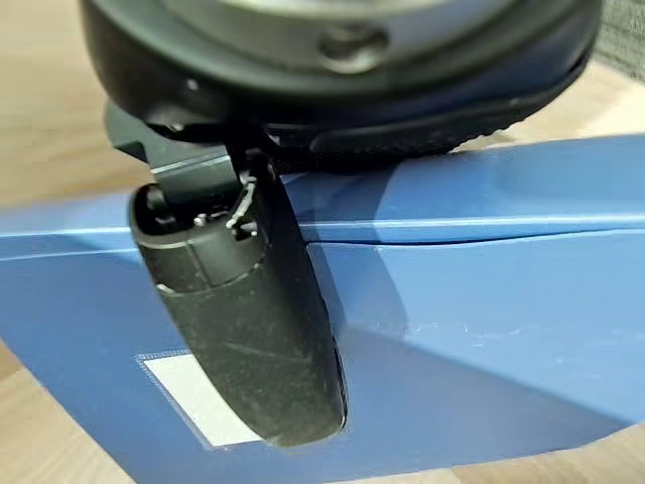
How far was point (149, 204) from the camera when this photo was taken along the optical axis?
61mm

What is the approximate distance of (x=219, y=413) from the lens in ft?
0.430

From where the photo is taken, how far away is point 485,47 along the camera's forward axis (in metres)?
0.045

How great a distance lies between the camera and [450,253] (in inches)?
3.19

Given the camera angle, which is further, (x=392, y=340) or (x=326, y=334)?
(x=392, y=340)

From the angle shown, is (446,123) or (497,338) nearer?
(446,123)

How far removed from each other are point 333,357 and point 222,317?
0.032 m

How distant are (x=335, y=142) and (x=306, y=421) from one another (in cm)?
6.9

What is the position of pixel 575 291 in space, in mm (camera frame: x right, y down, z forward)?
(76, 12, 89)

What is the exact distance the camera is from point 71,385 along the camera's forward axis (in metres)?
0.120

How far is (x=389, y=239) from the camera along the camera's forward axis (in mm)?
80

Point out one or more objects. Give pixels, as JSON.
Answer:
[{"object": "wooden shelf", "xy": [51, 151]}, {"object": "folder", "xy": [483, 301]}, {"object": "label", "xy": [191, 403]}]

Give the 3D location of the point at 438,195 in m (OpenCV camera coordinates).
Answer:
(0.032, -0.015, 0.082)

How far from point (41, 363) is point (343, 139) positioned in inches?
5.40

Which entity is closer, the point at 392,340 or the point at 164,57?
the point at 164,57

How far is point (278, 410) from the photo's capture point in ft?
0.248

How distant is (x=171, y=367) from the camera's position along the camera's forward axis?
11.3cm

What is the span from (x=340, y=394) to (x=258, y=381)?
0.96 inches
